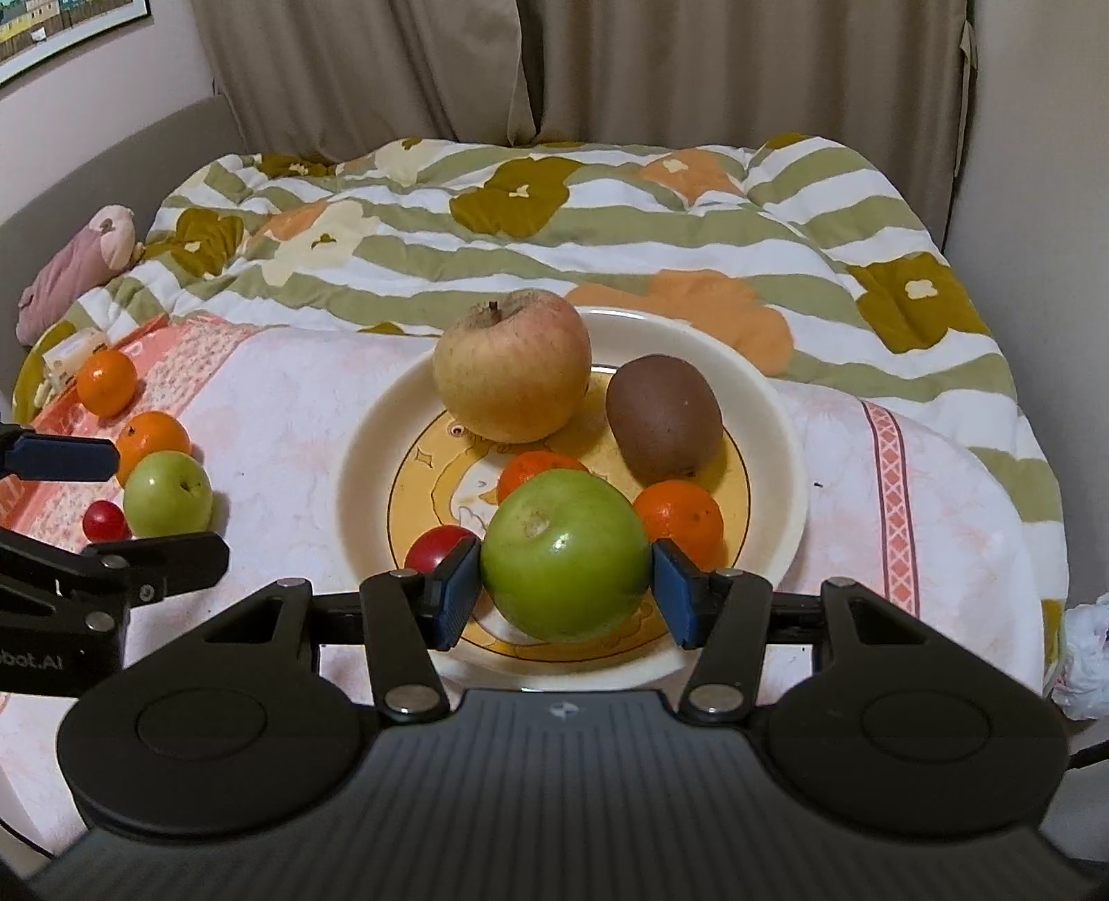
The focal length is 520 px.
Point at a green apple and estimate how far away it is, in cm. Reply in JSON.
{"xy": [563, 549], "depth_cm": 12.3}
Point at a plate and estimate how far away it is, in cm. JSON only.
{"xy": [414, 473], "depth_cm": 24.5}
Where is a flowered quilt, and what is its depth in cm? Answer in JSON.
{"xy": [787, 248], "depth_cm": 64.3}
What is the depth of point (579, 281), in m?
0.692
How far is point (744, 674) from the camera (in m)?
0.063
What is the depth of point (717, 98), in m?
1.015
